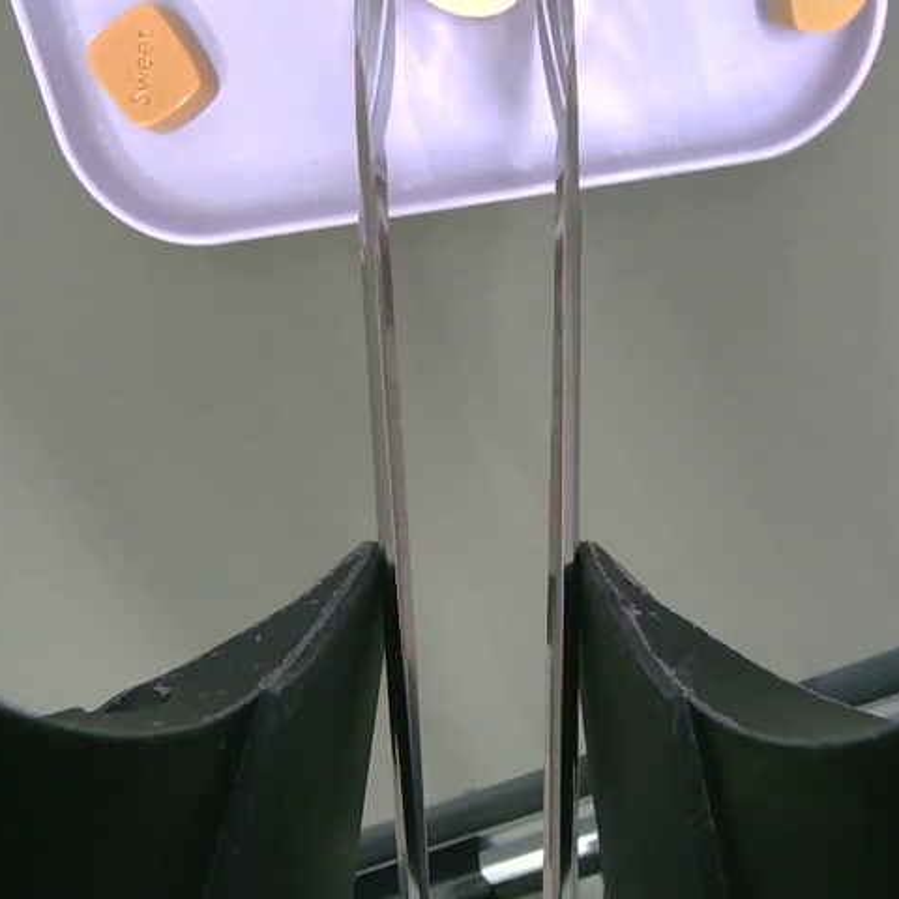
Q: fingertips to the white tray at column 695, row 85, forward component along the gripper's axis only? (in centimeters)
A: 13.0
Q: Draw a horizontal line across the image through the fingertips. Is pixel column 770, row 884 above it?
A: no
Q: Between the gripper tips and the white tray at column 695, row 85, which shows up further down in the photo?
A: the gripper tips
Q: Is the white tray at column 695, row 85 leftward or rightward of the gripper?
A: right
